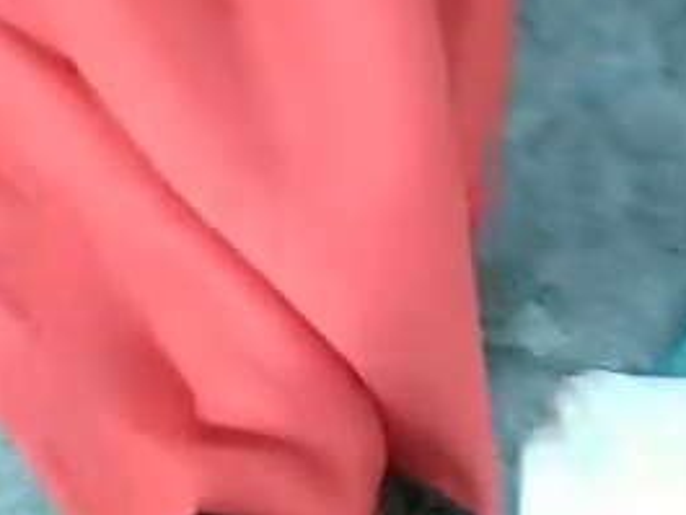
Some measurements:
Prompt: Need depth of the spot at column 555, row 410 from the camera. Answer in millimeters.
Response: About 157 millimetres.

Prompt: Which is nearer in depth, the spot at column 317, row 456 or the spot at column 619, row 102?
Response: The spot at column 317, row 456.

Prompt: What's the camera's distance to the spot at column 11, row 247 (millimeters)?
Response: About 181 millimetres.

